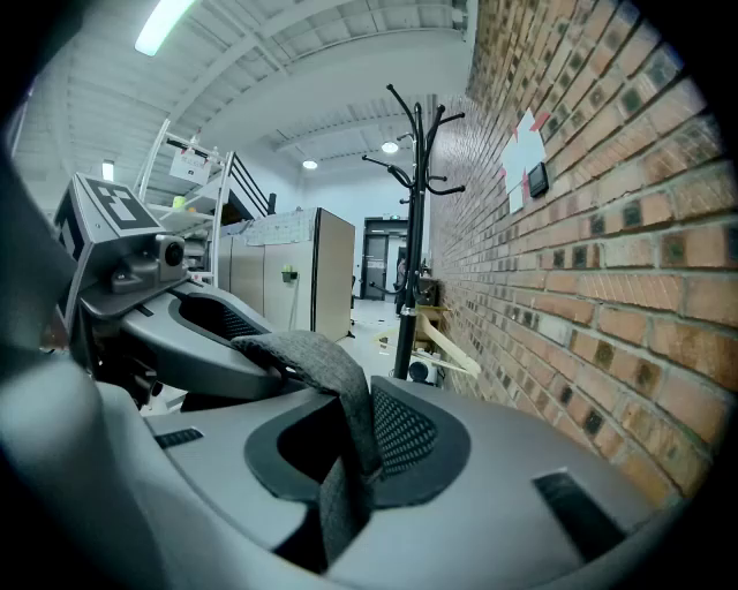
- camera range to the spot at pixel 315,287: 76 in
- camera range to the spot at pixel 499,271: 26 in
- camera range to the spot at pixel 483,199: 32 in
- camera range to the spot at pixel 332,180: 204 in
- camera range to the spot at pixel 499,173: 23 in
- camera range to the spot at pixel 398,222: 194 in
